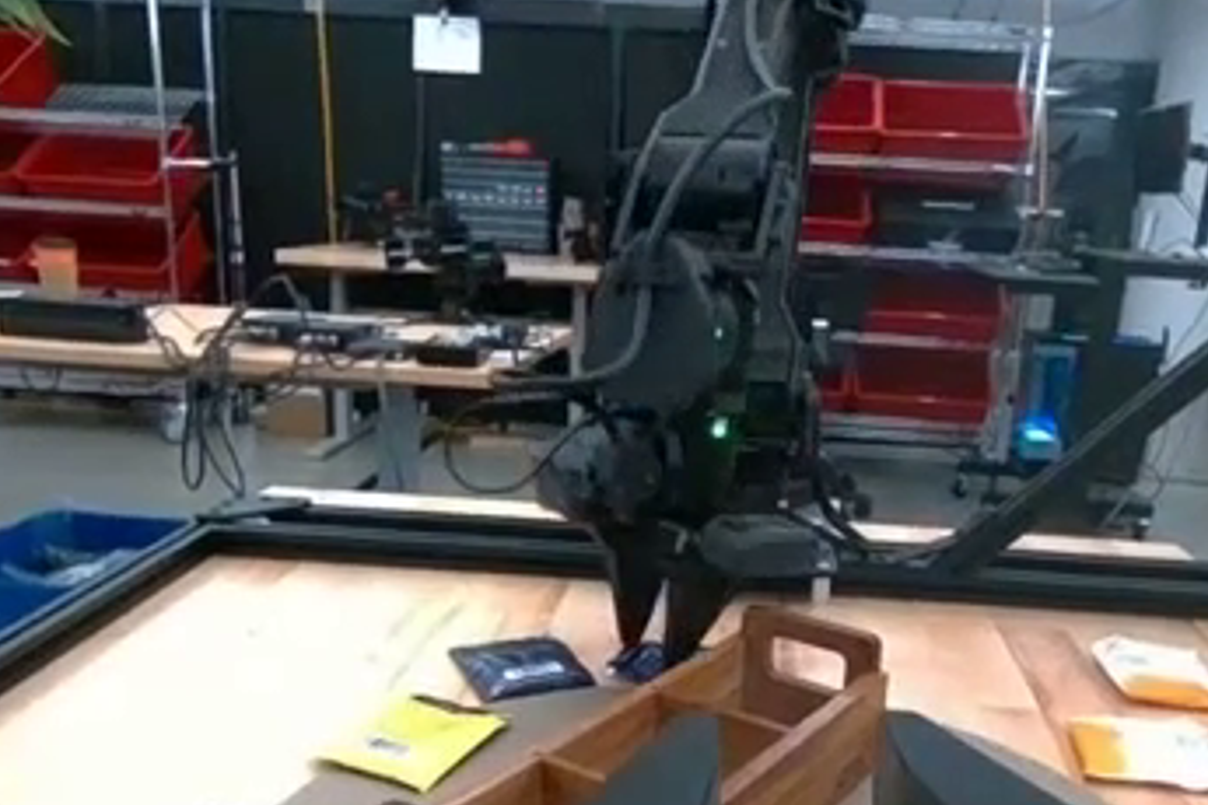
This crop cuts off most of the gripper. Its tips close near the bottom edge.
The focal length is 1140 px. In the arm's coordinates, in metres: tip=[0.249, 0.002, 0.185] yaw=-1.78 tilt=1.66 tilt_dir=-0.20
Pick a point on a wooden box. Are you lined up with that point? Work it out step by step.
Wooden box: at (803, 733)
Spot straight below the gripper: below the image
Offset right in the image ≈ 0.041 m
Offset up in the image ≈ 0.328 m
Image right, in the arm's axes = (cos(yaw), sin(yaw)) = (cos(-1.78), sin(-1.78)) = (-0.208, -0.978)
Image up, in the arm's axes = (-sin(yaw), cos(yaw)) = (0.978, -0.208)
Move = offset right × image right + offset up × image up = 0.041 × (-0.208, -0.978) + 0.328 × (0.978, -0.208) = (0.312, -0.108) m
Goal = tip + move = (0.249, 0.002) + (0.312, -0.108) = (0.561, -0.106) m
Length of the move = √(0.312² + (-0.108)²) = 0.330 m
Lined up (within 0.02 m)? 0.330 ≥ 0.02, so no
